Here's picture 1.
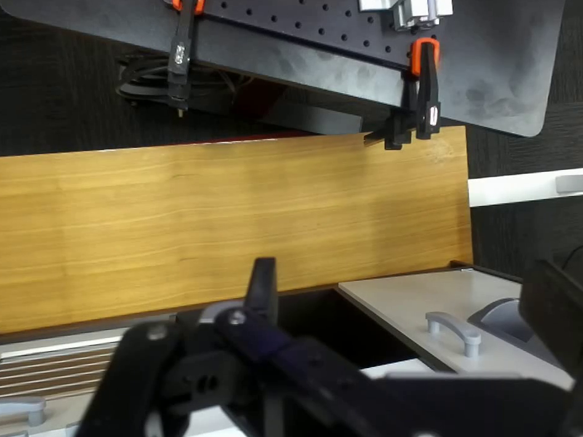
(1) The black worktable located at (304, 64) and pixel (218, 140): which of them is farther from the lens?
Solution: Pixel (218, 140)
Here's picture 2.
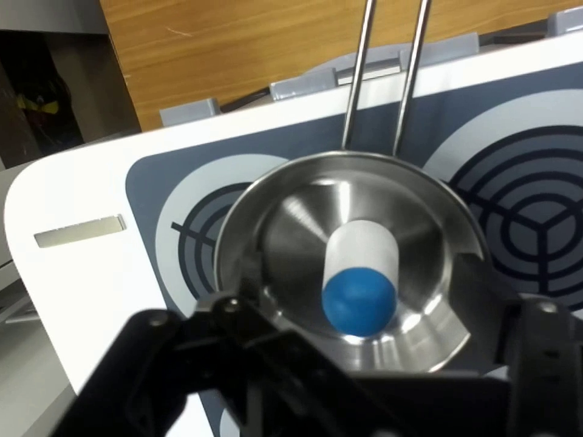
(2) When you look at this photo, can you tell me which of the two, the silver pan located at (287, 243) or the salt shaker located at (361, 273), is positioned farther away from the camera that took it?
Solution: The silver pan
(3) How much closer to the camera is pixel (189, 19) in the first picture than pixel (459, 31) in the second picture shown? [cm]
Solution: 20 centimetres
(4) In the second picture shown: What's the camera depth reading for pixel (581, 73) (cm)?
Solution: 17 centimetres
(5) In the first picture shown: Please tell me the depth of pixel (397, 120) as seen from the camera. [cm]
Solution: 53 centimetres
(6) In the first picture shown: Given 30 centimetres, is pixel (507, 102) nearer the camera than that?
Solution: No
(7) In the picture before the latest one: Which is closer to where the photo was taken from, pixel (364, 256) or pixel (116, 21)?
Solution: Pixel (116, 21)
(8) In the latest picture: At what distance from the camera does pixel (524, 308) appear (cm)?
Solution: 12 centimetres
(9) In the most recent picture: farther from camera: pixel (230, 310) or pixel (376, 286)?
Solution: Pixel (376, 286)
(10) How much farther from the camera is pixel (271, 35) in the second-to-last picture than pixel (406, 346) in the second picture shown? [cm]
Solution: 23 centimetres
